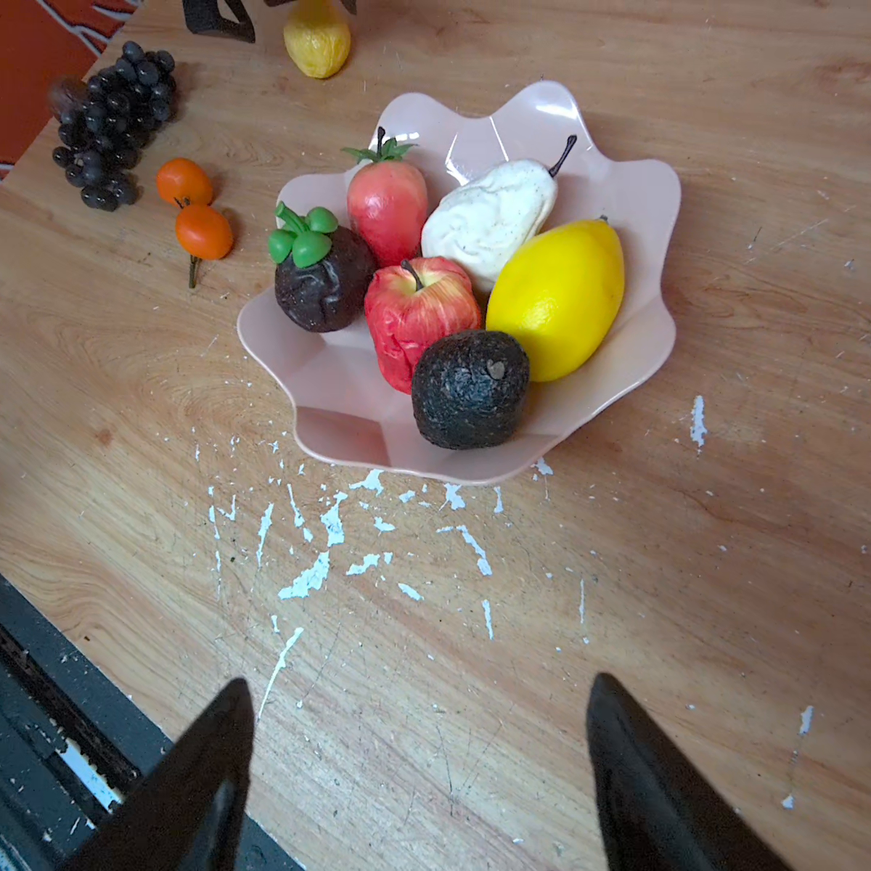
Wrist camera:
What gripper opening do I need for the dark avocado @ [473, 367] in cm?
5.5cm
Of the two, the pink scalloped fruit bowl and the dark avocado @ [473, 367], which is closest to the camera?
The dark avocado
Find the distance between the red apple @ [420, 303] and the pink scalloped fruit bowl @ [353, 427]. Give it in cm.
7.6cm
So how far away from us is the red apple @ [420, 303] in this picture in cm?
26.2cm
